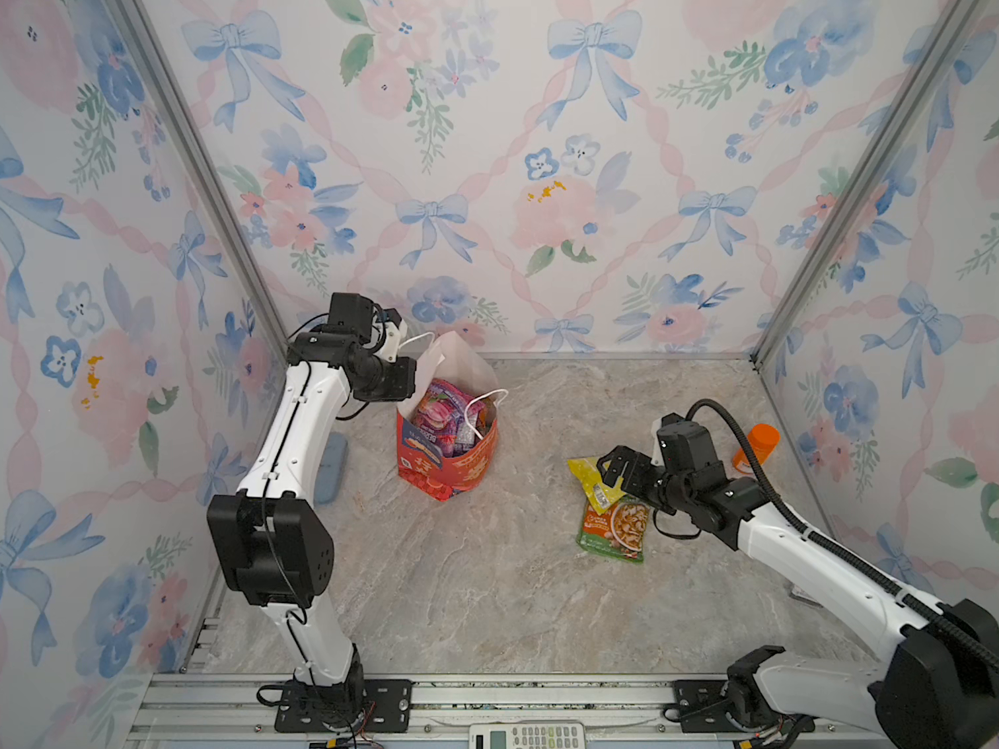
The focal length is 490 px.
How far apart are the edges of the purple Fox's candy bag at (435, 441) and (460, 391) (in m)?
0.101
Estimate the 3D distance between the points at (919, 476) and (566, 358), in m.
0.712
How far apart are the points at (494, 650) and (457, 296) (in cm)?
73.8
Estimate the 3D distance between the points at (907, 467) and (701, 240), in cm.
55.8
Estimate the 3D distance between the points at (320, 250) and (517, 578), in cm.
77.5
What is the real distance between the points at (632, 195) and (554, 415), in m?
0.478
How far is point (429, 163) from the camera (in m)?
0.912
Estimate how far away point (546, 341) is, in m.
1.241
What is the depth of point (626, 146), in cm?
89.0
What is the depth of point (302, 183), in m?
0.932
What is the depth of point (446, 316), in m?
1.185
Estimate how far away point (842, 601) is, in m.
0.480
